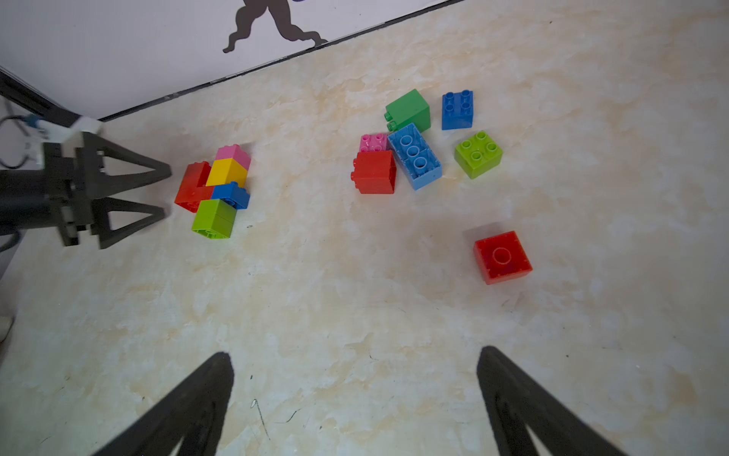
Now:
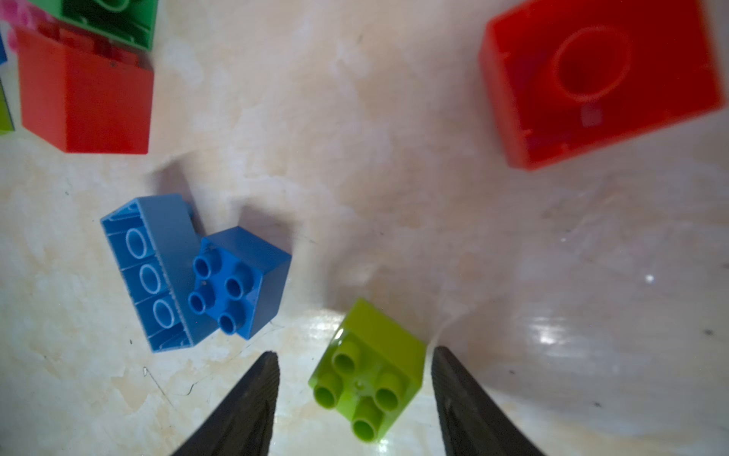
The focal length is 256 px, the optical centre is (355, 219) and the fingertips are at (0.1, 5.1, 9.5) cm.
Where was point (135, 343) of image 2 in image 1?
[255, 377]
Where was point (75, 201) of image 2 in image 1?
[254, 278]
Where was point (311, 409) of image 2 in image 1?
[387, 421]
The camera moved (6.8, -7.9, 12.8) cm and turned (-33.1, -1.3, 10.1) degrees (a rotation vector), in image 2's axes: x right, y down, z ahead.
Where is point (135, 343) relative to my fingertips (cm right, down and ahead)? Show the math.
In image 1: (255, 377)
Lens distortion: small
Corrected for the turn = (255, 377) rotated by (33.1, 1.3, -10.1) degrees = (290, 224)
Parallax in x = 290 - 135 = 155 px
Pixels from centre = 290 - 355 = -65 px
Depth = (focal length × move right - pixels from centre × move ahead) / parallax = (256 × 6.8 - (-65) × 12.8) / 155 = (1740.8 - (-832)) / 155 = 2572.8 / 155 = 16.6 cm
Right of the camera ≈ -14.3 cm
Down from the camera ≈ 7.5 cm
Offset = (right, down, depth) - fingertips = (-14.3, 7.5, 16.6) - (0.1, 5.1, 9.5) = (-14.4, 2.4, 7.1) cm
Between the fingers? no
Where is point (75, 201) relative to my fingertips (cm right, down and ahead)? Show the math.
In image 1: (254, 278)
Lens distortion: small
Corrected for the turn = (254, 278) rotated by (33.1, 1.3, -10.1) degrees = (258, 143)
Parallax in x = 258 - 75 = 183 px
Pixels from centre = 258 - 355 = -97 px
Depth = (focal length × move right - pixels from centre × move ahead) / parallax = (256 × 6.8 - (-97) × 12.8) / 183 = (1740.8 - (-1241.6)) / 183 = 2982.4 / 183 = 16.3 cm
Right of the camera ≈ -17.9 cm
Down from the camera ≈ -1.0 cm
Offset = (right, down, depth) - fingertips = (-17.9, -1.0, 16.3) - (0.1, 5.1, 9.5) = (-18.0, -6.1, 6.8) cm
Between the fingers? no
